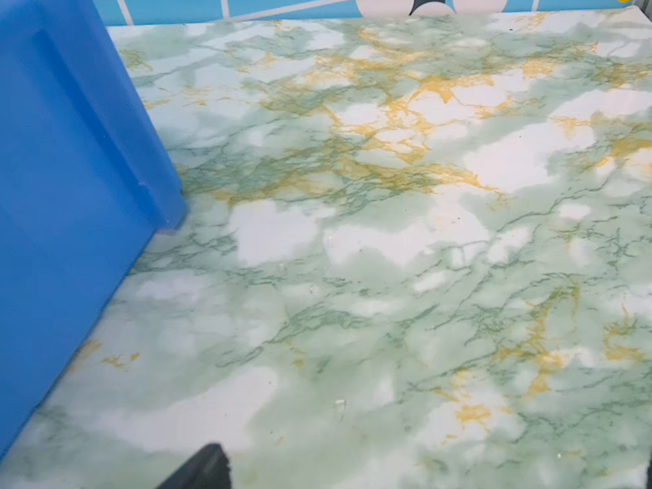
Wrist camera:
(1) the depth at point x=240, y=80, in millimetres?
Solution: Somewhere near 335 millimetres.
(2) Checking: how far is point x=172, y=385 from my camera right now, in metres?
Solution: 0.196 metres from the camera.
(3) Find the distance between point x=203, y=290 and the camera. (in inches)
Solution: 8.8 inches from the camera.
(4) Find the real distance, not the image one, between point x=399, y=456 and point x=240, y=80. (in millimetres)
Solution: Close to 269 millimetres.
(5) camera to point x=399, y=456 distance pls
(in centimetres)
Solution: Looks like 16.6 centimetres.
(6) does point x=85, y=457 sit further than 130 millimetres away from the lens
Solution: yes
